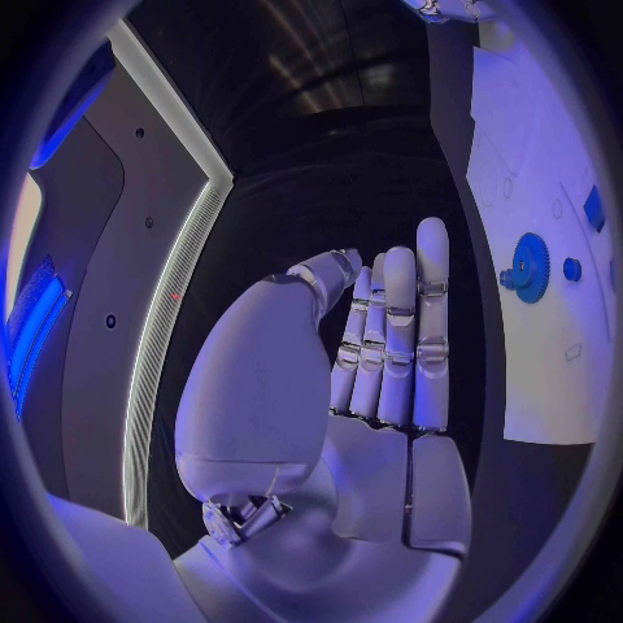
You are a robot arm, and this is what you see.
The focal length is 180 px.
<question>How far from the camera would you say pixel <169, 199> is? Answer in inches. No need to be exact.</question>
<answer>44 in</answer>
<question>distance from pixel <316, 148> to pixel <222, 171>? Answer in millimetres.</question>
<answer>1076 mm</answer>
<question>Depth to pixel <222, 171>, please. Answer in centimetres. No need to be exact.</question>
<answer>143 cm</answer>
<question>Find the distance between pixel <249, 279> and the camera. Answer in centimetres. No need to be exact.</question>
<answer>87 cm</answer>
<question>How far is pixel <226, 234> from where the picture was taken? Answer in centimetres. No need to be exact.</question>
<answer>113 cm</answer>
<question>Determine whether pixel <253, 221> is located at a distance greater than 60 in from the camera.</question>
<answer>No</answer>
